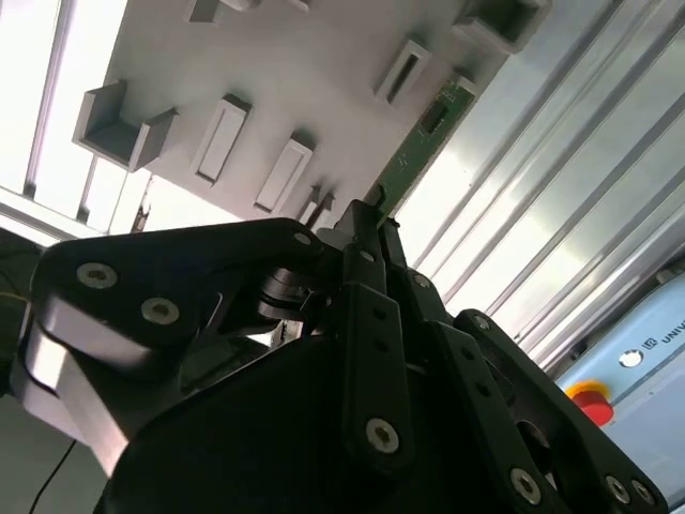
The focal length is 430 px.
### Report the depth value at the point at (344, 297).
Roughly 0.098 m

### Report the depth value at the point at (307, 353).
Roughly 0.085 m

### Report the depth value at the point at (434, 18).
Roughly 0.242 m

### Report the depth value at the point at (532, 382).
Roughly 0.103 m

### Report the depth value at the point at (280, 230).
Roughly 0.114 m

